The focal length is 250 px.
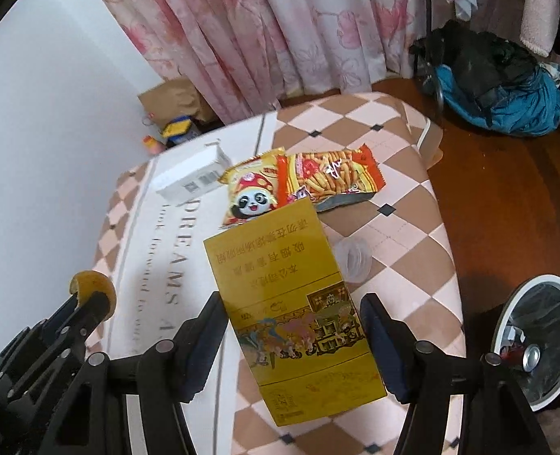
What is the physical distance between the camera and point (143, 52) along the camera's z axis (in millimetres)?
736

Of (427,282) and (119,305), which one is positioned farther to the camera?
(119,305)

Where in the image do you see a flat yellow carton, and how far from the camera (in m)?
(291, 313), 0.105 m

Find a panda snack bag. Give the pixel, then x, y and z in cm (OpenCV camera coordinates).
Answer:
(251, 196), at (-2.9, -3.2, 25.3)

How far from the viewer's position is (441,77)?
597 millimetres

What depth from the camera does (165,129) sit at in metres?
1.02

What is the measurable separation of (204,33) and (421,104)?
83.3cm

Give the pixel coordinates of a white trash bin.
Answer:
(539, 337)

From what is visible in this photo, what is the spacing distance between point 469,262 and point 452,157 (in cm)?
36.6

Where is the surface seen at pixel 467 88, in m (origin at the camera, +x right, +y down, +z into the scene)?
(0.574, -0.440, 0.524)

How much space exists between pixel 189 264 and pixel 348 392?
25.6cm

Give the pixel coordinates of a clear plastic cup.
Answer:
(352, 258)

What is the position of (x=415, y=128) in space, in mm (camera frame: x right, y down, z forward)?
(211, -158, 332)

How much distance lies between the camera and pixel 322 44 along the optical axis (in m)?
0.75

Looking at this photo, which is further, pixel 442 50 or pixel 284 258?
pixel 442 50

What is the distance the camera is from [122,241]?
37.6 cm

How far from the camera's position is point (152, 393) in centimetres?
5.2

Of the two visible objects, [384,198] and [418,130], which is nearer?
[384,198]

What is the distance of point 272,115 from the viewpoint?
361 mm

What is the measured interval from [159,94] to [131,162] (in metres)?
0.32

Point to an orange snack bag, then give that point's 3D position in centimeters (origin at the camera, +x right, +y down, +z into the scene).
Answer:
(328, 177), at (4.6, -4.8, 23.6)

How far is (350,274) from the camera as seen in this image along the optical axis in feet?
0.74

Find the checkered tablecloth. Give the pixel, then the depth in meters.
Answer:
(397,200), 0.238 meters
